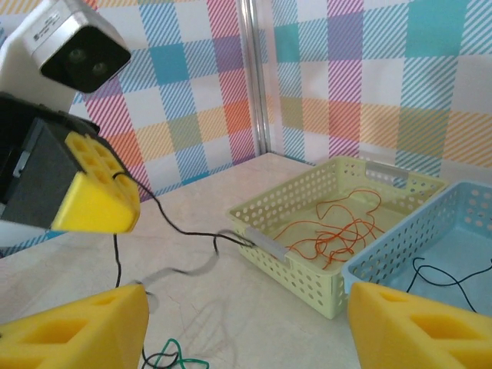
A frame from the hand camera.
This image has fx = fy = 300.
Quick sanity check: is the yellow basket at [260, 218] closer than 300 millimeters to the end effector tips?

Nope.

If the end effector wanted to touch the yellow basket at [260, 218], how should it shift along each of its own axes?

Right by 27 millimeters; down by 207 millimeters; forward by 371 millimeters.

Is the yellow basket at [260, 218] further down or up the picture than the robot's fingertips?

Up.

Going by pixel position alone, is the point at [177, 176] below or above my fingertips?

Above.

